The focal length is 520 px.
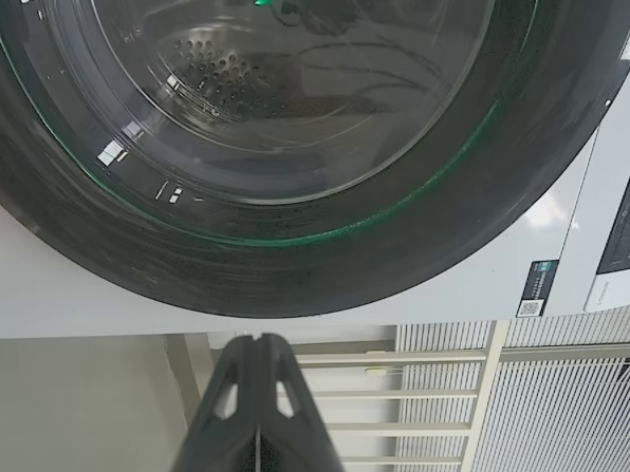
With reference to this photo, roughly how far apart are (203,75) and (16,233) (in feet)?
0.715

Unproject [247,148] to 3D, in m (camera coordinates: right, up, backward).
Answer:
(-0.055, 0.072, -0.421)

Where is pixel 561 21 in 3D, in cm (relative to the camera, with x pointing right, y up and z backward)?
(14.8, 12.9, -33.1)

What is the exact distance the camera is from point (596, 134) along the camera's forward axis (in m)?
0.403

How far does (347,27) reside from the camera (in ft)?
1.256

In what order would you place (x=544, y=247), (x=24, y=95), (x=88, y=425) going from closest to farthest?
(x=24, y=95) → (x=544, y=247) → (x=88, y=425)

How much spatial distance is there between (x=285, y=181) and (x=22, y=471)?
2.262ft

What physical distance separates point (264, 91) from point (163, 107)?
8.2cm

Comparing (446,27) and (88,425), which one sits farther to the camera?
(88,425)

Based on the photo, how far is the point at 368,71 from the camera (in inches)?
15.36

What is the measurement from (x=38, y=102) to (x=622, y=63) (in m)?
0.372

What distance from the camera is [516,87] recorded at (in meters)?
0.357

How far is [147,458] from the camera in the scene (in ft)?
4.307

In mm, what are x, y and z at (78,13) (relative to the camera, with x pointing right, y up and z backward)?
(-173, 164, -366)

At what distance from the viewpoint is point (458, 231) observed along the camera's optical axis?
39.5 cm

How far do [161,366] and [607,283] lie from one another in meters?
1.291

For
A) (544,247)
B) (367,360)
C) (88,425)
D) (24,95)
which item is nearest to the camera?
(24,95)

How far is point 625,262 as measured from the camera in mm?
474

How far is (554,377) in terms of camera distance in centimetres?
160.4

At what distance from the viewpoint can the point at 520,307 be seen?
491mm

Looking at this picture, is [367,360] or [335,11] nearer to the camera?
[335,11]

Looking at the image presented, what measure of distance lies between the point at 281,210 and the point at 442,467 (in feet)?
5.708
